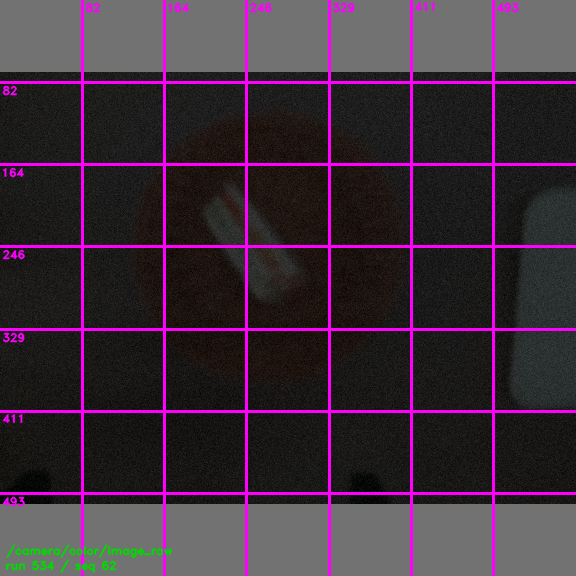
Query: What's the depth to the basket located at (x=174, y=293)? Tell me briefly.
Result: Around 58.0 cm.
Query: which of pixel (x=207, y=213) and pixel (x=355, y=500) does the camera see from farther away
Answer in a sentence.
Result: That's pixel (x=207, y=213).
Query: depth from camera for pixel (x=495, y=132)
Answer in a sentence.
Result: It's about 60.3 cm away.
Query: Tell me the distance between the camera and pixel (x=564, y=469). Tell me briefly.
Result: Roughly 67.2 cm.
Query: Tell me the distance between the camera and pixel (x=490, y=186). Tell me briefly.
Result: Somewhere near 61.1 cm.
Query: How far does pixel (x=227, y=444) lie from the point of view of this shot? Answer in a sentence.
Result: It's about 63.9 cm away.
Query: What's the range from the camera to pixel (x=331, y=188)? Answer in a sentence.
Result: Pixel (x=331, y=188) sits about 58.5 cm away.
